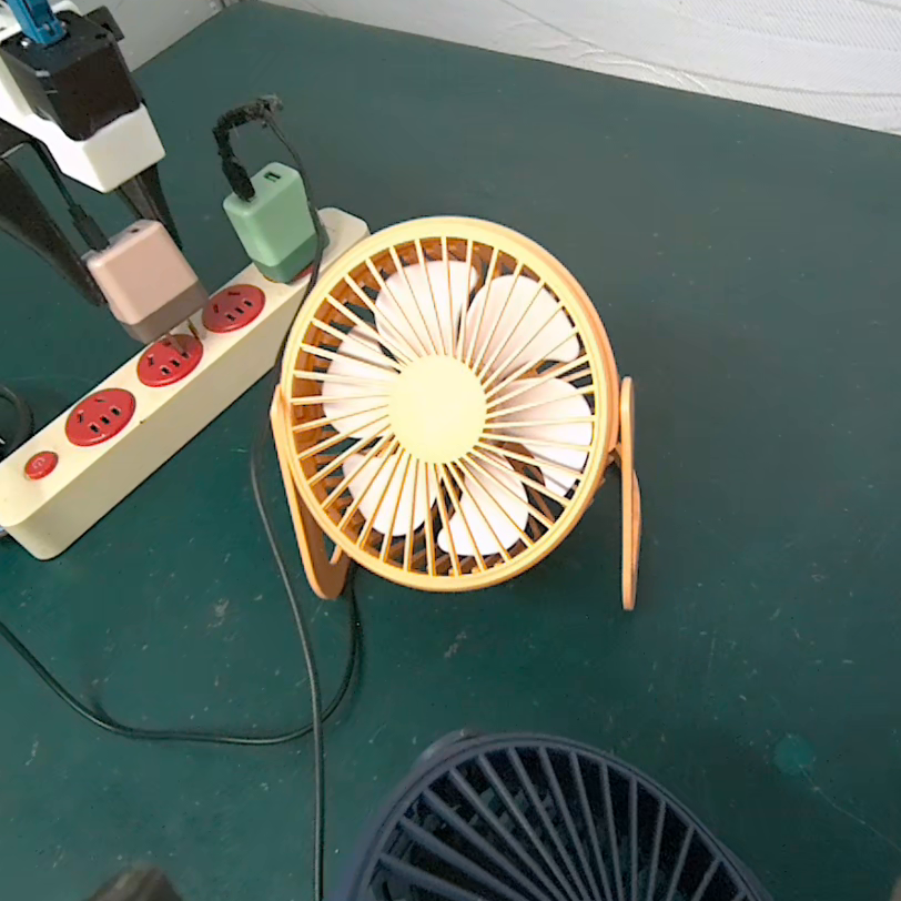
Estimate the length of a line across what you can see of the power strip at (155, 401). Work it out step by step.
True size ≈ 5.5 cm
Endpoints: (123, 364), (188, 440)
Size in pixels = sqrt((188 - 123)^2 + (440 - 364)^2) = 100 px
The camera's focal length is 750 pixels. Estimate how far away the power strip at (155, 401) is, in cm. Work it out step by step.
Distance from the camera = focal length * true size / size in pixels = 750 * 5.5 / 100 = 41.2 cm
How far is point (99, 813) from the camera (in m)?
0.30
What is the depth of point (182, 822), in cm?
29.8
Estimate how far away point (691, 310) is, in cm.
43.5
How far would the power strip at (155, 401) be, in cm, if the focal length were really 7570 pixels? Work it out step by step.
Distance from the camera = focal length * true size / size in pixels = 7570 * 5.5 / 100 = 416.4 cm
